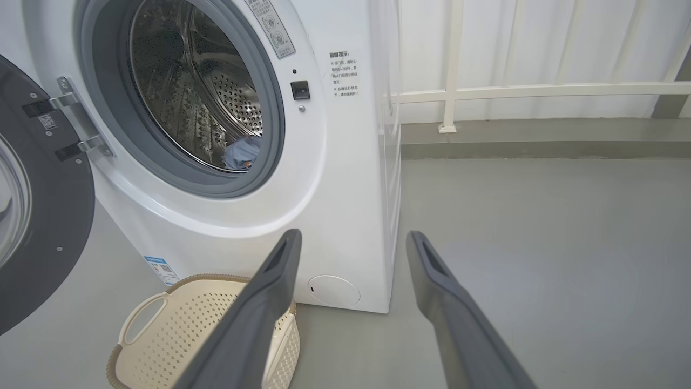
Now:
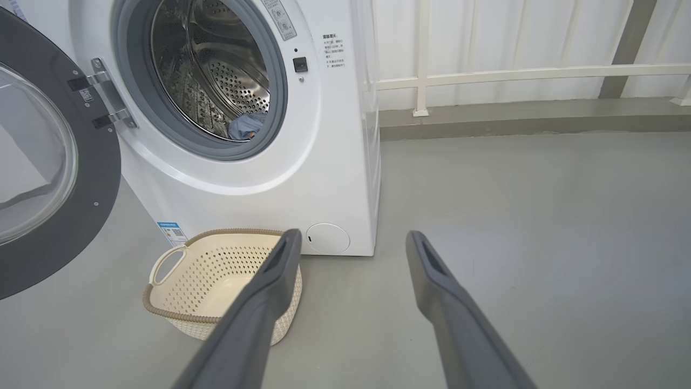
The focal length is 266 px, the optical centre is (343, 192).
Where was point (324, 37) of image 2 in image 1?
[331, 55]
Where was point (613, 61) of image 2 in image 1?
[676, 78]
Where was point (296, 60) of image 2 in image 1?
[294, 85]
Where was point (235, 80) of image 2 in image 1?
[240, 94]
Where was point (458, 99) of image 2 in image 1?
[489, 114]
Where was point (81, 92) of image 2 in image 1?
[40, 118]
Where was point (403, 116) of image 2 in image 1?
[428, 133]
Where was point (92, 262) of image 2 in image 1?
[80, 289]
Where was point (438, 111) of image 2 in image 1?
[467, 126]
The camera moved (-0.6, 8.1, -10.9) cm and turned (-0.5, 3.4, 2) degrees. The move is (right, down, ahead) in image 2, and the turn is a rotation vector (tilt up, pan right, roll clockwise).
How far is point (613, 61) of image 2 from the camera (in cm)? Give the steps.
Same point in image 1: (676, 78)
Lens distortion: too large to triangulate
Estimated depth ≈ 102.4 cm
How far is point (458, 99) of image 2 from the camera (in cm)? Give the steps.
Same point in image 1: (489, 114)
Lens distortion: small
With the camera's turn undone = (489, 114) rotated by (0.5, -3.4, -2) degrees = (467, 109)
Shift in y = 109 - 99 = 10 px
Pixels from centre = 109 - 192 = -83 px
Depth = (focal length · move down - pixels from centre · move ahead) / shift = (266 · 8.1 - (-83) · (-10.9)) / 10 = (2154.6 - 904.7) / 10 = 1249.9 / 10 = 125.0 cm
